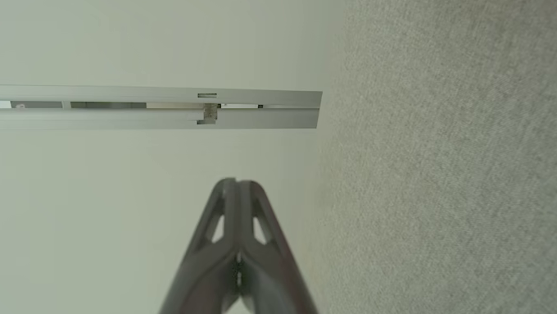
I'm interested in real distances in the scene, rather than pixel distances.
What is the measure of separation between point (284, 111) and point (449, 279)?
48.6cm

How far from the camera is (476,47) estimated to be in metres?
0.192

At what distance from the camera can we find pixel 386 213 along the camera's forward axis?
0.903ft

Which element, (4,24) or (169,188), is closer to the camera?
(4,24)

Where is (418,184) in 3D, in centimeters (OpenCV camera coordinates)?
(7.7, 1.6, 23.8)

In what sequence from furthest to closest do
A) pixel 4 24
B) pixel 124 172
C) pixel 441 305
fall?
pixel 124 172
pixel 4 24
pixel 441 305

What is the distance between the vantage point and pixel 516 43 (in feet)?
0.558

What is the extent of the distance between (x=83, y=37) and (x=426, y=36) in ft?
1.580

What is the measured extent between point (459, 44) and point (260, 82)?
45.8 cm

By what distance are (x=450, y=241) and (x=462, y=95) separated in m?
0.071

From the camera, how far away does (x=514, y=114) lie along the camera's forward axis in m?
0.171

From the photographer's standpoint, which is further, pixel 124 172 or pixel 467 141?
pixel 124 172

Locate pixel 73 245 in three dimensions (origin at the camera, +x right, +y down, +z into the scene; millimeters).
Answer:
(-350, 153, 657)

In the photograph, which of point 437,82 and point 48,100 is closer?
point 437,82

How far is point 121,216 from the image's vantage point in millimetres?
649

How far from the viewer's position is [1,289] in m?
0.700

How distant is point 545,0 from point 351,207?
20.7 centimetres

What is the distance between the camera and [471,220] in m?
0.197

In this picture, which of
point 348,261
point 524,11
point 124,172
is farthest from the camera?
point 124,172

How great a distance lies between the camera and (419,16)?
0.238 meters

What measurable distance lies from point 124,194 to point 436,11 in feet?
1.829

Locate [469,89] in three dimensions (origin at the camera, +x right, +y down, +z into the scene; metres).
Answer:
(0.087, -0.031, 0.197)

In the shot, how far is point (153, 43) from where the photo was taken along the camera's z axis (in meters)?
0.571
